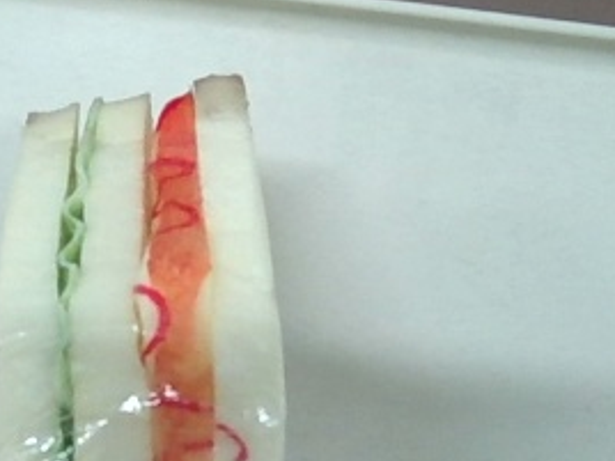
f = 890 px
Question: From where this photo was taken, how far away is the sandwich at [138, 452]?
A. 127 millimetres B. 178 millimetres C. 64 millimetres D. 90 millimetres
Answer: A.

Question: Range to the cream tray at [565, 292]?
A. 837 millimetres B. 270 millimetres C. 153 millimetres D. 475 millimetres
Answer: B.

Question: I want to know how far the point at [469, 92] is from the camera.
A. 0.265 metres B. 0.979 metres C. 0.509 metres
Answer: A.

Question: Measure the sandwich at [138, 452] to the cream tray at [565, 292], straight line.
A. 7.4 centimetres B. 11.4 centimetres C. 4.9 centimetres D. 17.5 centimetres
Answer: D.

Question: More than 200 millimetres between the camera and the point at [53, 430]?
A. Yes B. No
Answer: B.

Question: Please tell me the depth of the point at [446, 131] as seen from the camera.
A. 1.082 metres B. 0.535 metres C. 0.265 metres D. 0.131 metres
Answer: C.

